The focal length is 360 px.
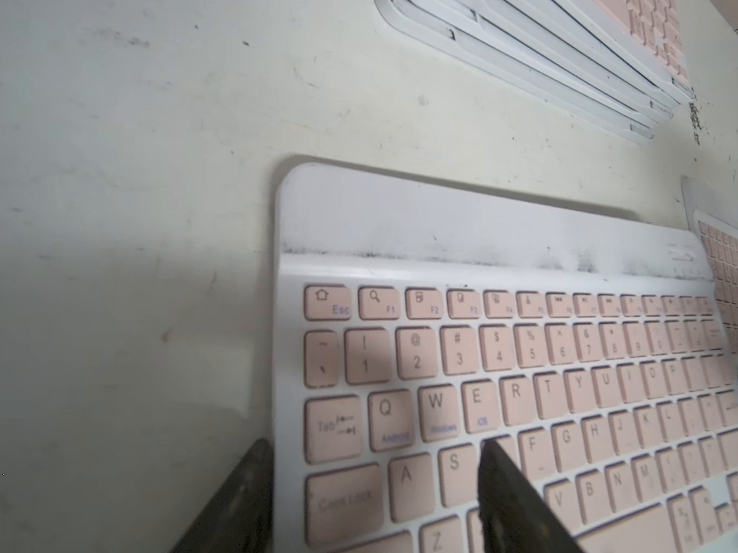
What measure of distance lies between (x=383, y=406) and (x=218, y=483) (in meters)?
0.04

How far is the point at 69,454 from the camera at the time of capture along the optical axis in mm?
77

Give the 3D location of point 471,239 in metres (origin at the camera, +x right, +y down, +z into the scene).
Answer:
(0.036, -0.012, 0.126)

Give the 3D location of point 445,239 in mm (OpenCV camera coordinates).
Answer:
(26, -12, 121)

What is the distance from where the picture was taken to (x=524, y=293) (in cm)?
13.2

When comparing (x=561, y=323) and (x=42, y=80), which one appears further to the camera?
(x=561, y=323)

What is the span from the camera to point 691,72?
363 millimetres

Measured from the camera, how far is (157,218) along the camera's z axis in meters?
0.09

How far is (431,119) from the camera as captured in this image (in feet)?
0.49

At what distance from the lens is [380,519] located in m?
0.10

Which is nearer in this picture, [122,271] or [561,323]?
[122,271]

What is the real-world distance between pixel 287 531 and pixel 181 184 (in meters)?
0.08

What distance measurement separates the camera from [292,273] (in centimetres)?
9.8

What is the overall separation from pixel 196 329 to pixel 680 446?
0.19 m

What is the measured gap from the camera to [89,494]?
3.08 inches

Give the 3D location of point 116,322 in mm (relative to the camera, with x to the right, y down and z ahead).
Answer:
(-56, 9, 83)

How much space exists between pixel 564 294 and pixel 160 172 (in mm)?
141

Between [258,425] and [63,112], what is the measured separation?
0.08 meters

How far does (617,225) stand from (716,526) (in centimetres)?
12.5

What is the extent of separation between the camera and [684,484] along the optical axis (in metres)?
0.15
